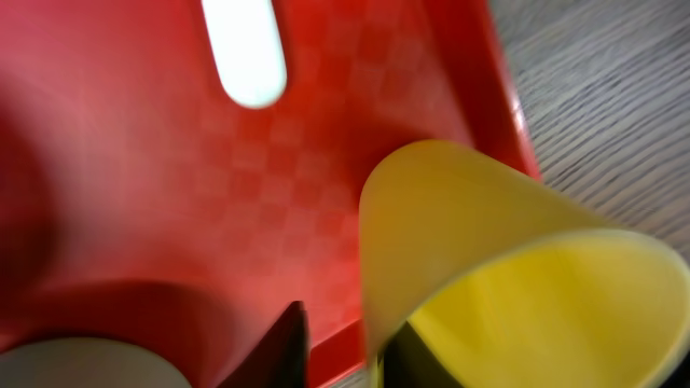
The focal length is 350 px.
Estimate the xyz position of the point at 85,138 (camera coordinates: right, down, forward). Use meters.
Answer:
(-0.088, -0.019, 0.118)

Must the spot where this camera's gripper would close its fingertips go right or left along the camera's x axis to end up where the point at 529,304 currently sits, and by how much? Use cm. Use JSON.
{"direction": "right", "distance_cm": 5.9}

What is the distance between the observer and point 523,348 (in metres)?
0.106

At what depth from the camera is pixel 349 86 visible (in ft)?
0.422

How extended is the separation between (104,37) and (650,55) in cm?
21.4

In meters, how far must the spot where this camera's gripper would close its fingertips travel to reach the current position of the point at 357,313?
0.086

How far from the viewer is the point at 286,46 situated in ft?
0.388

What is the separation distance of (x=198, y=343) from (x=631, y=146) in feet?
0.759

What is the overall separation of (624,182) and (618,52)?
70 mm

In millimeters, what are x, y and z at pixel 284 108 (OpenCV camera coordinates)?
(-22, -32, 127)

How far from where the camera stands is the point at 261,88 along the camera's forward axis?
0.114 m

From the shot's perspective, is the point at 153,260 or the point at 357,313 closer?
the point at 153,260

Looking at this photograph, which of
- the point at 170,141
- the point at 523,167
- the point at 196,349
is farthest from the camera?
the point at 196,349

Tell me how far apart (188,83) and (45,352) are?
0.122 m

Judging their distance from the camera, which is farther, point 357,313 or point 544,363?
point 357,313

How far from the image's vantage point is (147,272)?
0.143m

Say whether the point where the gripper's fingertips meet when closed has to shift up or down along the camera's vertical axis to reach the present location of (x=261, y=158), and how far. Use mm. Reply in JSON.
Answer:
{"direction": "up", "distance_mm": 47}

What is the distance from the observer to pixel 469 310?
11.8 centimetres

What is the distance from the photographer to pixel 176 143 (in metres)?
0.124

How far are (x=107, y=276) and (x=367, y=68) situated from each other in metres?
0.131

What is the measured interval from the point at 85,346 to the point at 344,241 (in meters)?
0.117

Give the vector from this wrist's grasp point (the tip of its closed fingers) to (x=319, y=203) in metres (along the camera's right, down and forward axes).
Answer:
(-0.010, -0.030, 0.051)

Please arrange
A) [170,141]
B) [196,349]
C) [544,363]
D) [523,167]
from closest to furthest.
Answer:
[544,363] < [170,141] < [523,167] < [196,349]

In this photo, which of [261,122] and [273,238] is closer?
[261,122]

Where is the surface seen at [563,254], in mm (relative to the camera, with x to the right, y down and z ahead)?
(67, 19, 108)

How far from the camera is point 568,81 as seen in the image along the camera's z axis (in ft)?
0.490

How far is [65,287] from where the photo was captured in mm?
138
